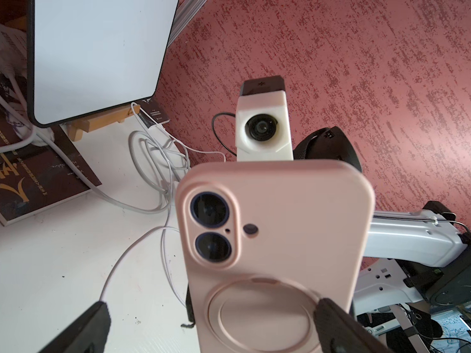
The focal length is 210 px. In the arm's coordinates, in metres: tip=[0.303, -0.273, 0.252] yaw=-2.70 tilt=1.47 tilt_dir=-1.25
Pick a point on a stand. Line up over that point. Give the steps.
Stand: pixel (98, 121)
Going straight down, the gripper lands: below the picture
Gap right in the picture ≈ -0.107 m
Gap up in the picture ≈ 0.325 m
Picture right, in the arm's axes = (cos(yaw), sin(yaw)) = (cos(-2.70), sin(-2.70)) = (-0.904, -0.427)
Picture up, in the arm's axes = (-sin(yaw), cos(yaw)) = (0.427, -0.904)
Move = gap right × picture right + gap up × picture up = -0.107 × (-0.904, -0.427) + 0.325 × (0.427, -0.904) = (0.236, -0.248) m
Target = tip + move = (0.303, -0.273) + (0.236, -0.248) = (0.539, -0.521) m
Distance to move = √(0.236² + (-0.248)²) = 0.342 m
Lined up to begin with (within 0.02 m)? 0.342 ≥ 0.02, so no
